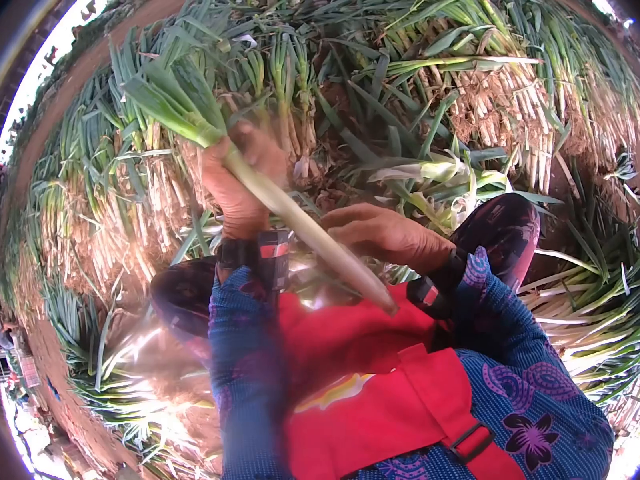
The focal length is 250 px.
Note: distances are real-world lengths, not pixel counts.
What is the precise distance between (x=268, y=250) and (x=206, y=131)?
0.534ft

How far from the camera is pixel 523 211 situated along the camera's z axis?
0.313m

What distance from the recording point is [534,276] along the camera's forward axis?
70.1cm

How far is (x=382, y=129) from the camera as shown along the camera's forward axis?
0.810 metres

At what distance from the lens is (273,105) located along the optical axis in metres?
0.726

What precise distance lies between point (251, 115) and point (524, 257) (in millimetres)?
806

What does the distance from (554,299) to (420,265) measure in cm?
86.8

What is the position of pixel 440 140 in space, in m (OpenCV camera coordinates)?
(0.401, -0.340, 0.712)

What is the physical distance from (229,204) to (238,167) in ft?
0.142

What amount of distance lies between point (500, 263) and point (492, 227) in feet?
0.209

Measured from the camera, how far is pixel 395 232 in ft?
0.871

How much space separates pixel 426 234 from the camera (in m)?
0.284

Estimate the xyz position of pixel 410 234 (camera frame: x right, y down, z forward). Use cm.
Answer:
(10.4, -0.7, 27.2)

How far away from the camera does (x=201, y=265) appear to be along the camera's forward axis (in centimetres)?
40.3

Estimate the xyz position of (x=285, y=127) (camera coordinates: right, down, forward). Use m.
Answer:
(-0.113, -0.354, 0.714)

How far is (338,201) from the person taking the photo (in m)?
0.775

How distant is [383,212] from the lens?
0.288 m

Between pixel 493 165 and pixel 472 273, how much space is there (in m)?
0.713
